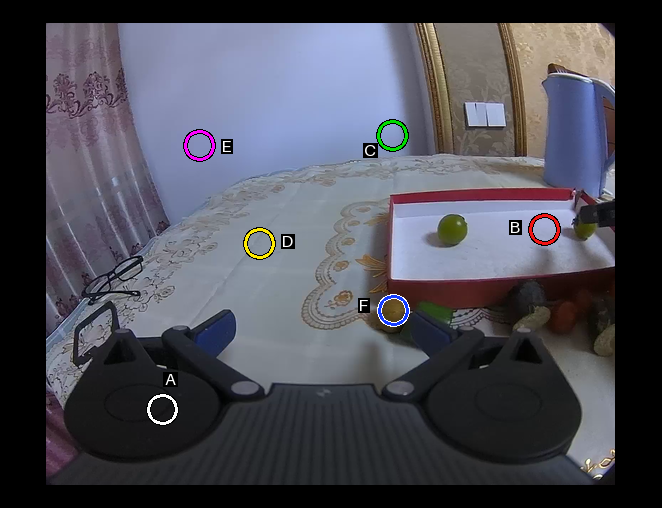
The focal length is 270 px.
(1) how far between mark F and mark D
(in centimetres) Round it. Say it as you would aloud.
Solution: twenty-five centimetres
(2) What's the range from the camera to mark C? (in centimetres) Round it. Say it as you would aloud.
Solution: ninety-one centimetres
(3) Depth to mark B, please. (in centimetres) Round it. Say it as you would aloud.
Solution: twenty-five centimetres
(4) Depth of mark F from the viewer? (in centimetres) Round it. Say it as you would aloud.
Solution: nineteen centimetres
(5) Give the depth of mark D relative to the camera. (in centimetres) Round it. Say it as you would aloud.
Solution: thirty-eight centimetres
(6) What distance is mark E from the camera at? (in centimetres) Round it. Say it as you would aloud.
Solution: ninety-seven centimetres
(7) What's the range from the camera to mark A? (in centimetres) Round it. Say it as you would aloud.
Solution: five centimetres
